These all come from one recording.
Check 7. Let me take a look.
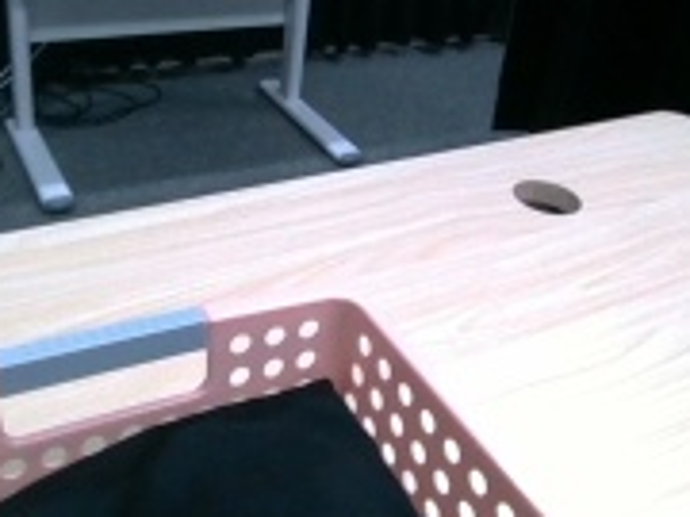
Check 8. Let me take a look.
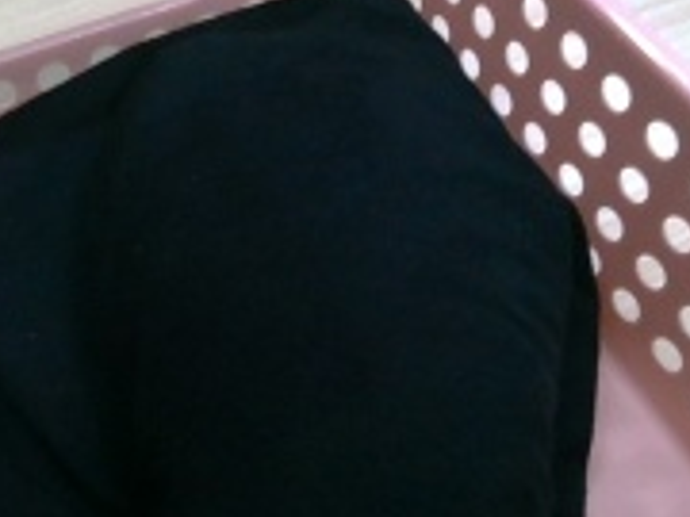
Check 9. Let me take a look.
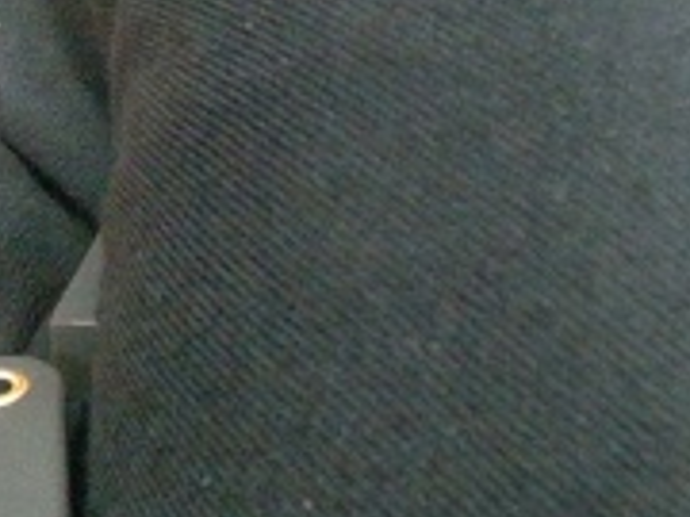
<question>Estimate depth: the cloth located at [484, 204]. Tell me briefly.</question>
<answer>The cloth located at [484, 204] sits 54 mm from the camera.</answer>
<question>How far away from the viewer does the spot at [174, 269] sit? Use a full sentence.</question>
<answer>The estimated depth of the spot at [174, 269] from the camera is 61 mm.</answer>
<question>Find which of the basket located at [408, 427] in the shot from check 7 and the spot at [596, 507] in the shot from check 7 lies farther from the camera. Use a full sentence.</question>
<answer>Given the basket located at [408, 427] in the shot from check 7 and the spot at [596, 507] in the shot from check 7, the farther one from the lens is the spot at [596, 507] in the shot from check 7.</answer>
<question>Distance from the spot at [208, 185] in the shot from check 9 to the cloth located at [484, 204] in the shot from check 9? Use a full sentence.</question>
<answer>The vector from the cloth located at [484, 204] in the shot from check 9 to the spot at [208, 185] in the shot from check 9 has a length of 20 mm.</answer>
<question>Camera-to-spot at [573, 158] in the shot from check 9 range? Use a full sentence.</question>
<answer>The spot at [573, 158] in the shot from check 9 lies at roughly 54 mm from the camera.</answer>
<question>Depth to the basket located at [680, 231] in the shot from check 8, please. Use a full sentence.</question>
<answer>The basket located at [680, 231] in the shot from check 8 appears at a camera distance of 185 mm.</answer>
